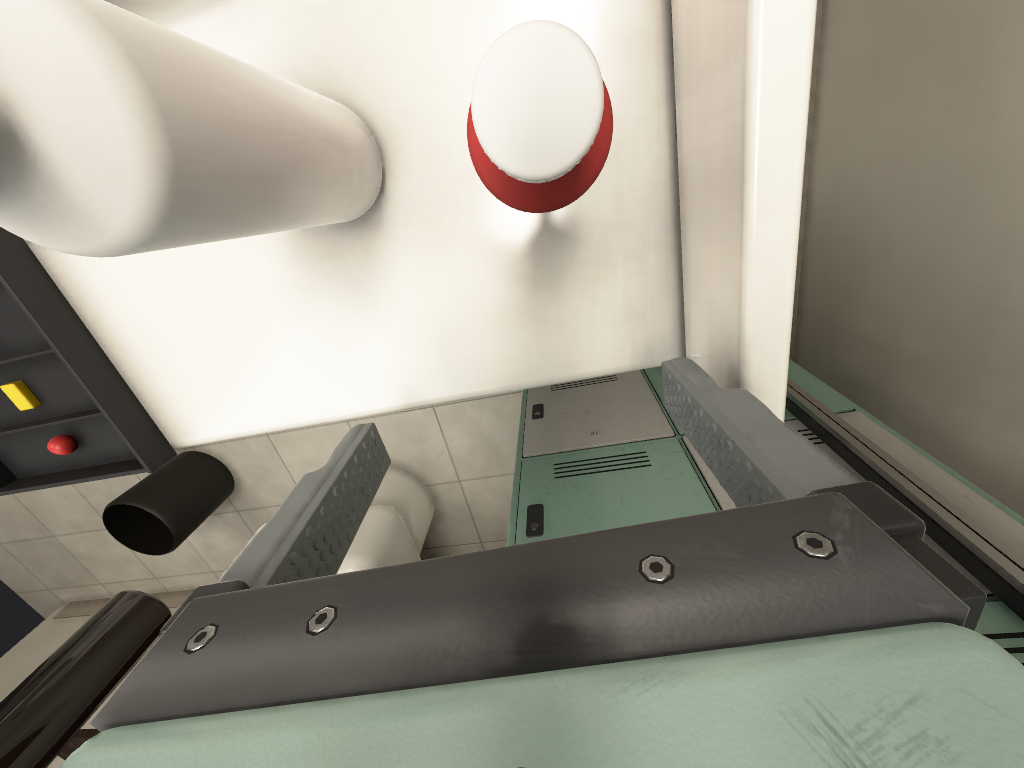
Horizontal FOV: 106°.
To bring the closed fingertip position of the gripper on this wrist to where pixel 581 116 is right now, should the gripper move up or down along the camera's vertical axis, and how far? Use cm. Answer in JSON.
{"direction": "up", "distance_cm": 5.1}

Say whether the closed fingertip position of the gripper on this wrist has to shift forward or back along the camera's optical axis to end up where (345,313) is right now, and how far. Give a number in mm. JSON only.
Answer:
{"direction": "forward", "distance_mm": 38}

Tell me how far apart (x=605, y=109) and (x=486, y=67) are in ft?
0.113

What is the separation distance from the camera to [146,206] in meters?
0.070

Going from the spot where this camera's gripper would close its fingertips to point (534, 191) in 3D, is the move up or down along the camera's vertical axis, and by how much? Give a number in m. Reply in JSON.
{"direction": "up", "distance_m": 0.054}

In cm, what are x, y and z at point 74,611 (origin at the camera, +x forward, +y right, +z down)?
(178.6, -199.6, 103.8)

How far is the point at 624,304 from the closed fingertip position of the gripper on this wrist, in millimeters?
74

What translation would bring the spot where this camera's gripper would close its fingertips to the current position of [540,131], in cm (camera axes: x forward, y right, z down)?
(-9.3, 0.2, -5.0)

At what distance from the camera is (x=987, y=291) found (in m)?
0.517

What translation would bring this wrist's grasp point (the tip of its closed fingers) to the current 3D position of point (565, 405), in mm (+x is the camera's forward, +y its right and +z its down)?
(658, 109, 33)

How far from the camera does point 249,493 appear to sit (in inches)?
57.38

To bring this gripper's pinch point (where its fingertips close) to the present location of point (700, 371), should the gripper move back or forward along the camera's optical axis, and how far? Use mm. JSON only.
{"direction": "back", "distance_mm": 25}

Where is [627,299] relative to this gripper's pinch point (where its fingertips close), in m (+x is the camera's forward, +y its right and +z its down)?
(0.025, 0.050, -0.050)

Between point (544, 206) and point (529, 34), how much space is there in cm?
3.6

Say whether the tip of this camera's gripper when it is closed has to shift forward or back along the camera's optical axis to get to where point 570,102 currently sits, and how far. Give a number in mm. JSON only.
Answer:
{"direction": "back", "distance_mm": 95}

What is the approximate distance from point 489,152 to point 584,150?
15 millimetres

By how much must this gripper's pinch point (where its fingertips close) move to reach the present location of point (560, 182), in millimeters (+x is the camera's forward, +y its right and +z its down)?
(-69, 8, -55)

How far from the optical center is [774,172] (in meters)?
0.101

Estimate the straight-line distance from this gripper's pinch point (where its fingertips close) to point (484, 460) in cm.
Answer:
118.8

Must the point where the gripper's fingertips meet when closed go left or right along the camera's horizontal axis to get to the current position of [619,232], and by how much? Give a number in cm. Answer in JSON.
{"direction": "right", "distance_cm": 4.3}
